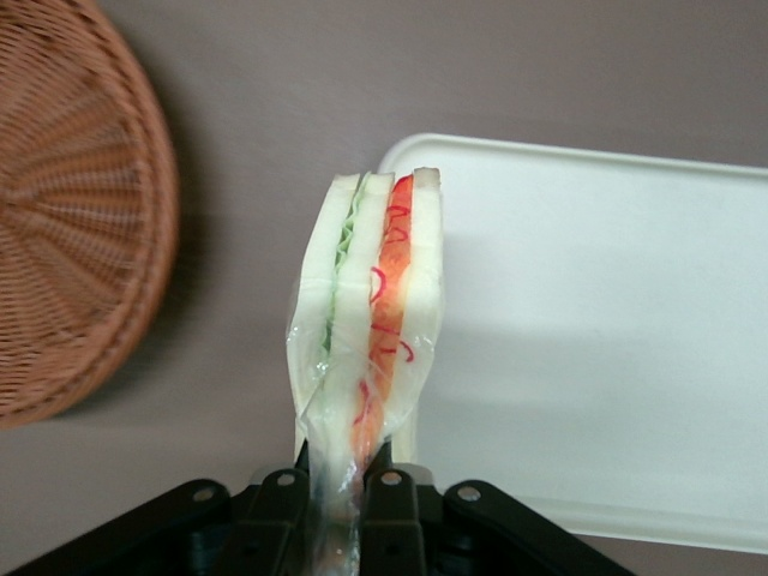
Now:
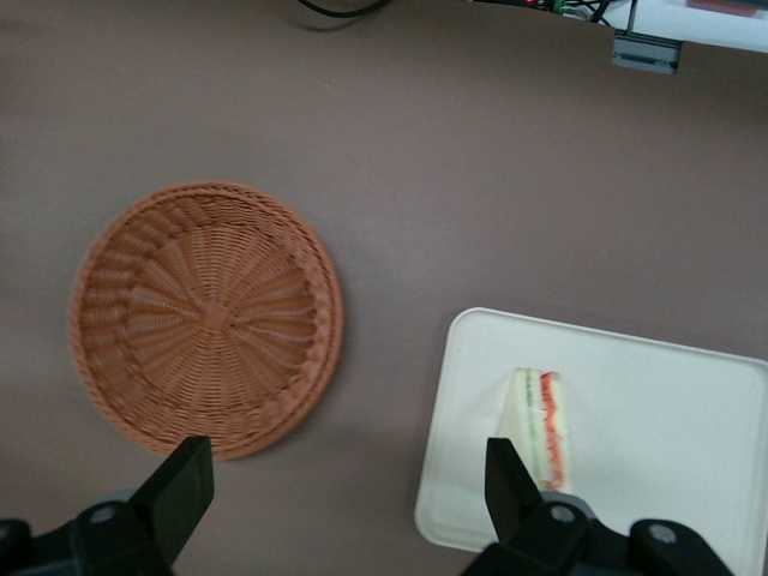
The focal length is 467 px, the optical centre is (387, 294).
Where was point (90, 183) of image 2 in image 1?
out of view
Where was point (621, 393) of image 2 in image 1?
[671, 259]
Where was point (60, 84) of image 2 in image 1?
out of view
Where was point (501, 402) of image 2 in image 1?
[475, 292]
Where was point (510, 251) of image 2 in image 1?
[478, 27]
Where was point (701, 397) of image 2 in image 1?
out of view
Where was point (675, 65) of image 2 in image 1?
out of view
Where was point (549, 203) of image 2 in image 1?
out of view
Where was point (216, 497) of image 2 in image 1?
[55, 471]
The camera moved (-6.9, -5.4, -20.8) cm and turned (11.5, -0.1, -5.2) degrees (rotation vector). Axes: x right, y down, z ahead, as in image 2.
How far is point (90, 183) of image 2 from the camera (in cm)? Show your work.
Match in image 1: out of view, so can't triangulate
Depth by eye ≈ 55.3 cm
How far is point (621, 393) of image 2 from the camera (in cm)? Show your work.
Match in image 1: (671, 259)
Lens distortion: small
With the camera's turn undone = (671, 259) rotated by (-11.5, 0.1, 5.2) degrees = (673, 379)
Shift in x = 673 − 621 = 52 px
Pixels from centre = 673 − 387 = 286 px
Depth = (focal length × move right − pixels from centre × move ahead) / shift = (467 × (-6.9) − 286 × (-20.8)) / 52 = (-3222.3 − (-5948.8)) / 52 = 2726.5 / 52 = 52.4 cm
